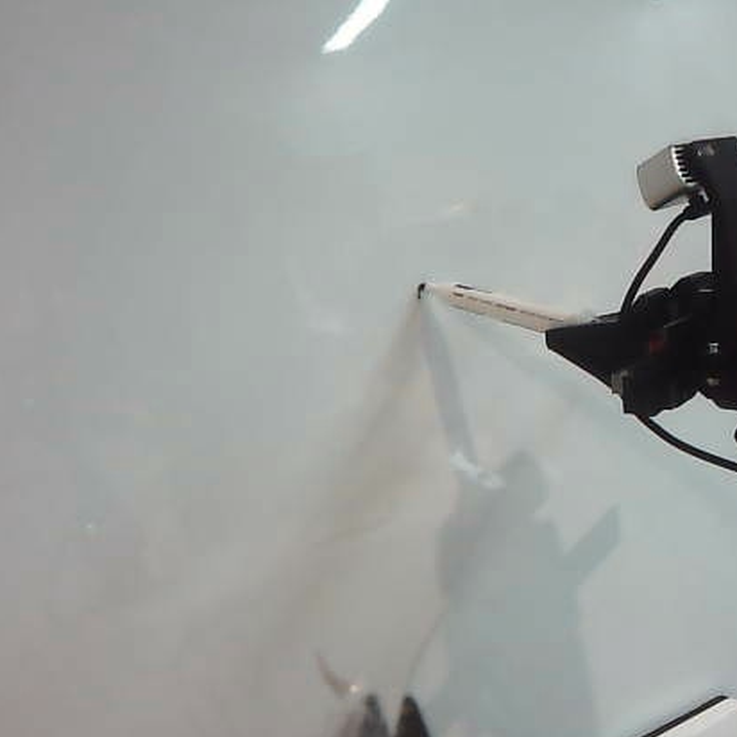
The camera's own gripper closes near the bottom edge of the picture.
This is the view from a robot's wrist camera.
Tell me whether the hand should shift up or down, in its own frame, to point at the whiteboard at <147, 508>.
Down
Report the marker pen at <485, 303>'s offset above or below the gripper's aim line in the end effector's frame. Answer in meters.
0.110m down
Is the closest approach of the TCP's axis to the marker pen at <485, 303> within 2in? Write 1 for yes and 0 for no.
0
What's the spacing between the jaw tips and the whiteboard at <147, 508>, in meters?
Around 0.424m
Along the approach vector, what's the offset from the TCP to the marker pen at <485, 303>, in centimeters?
Around 40.1cm
